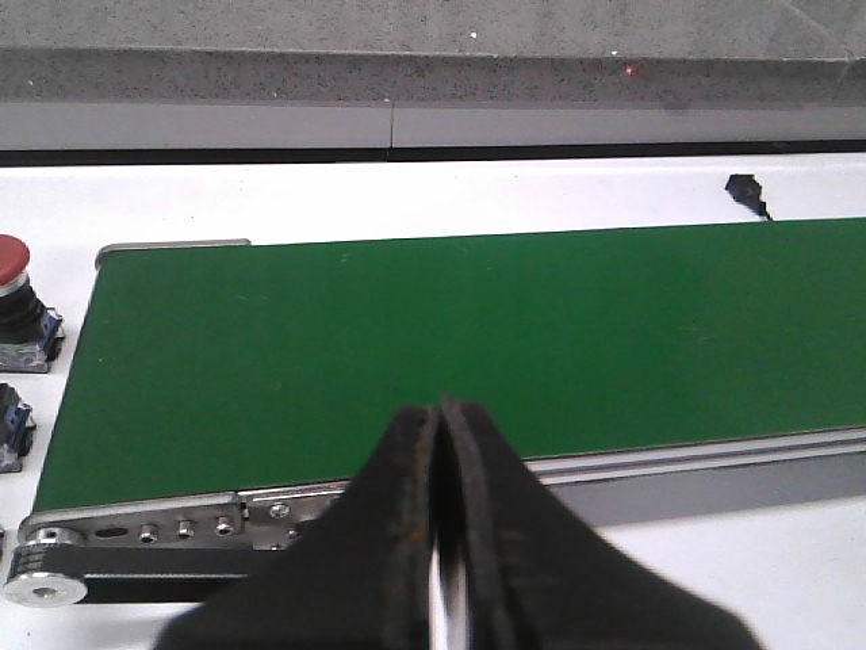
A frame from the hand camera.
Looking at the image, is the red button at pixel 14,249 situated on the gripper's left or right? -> left
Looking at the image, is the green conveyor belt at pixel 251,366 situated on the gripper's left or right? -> left
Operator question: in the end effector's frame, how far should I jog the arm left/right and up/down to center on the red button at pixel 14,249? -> 21.3 cm to the left, 2.7 cm down
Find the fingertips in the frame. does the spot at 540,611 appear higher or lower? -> lower
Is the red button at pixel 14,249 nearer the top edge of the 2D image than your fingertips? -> yes
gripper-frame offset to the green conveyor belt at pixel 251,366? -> 8.3 cm to the left, 6.9 cm down, 18.7 cm forward
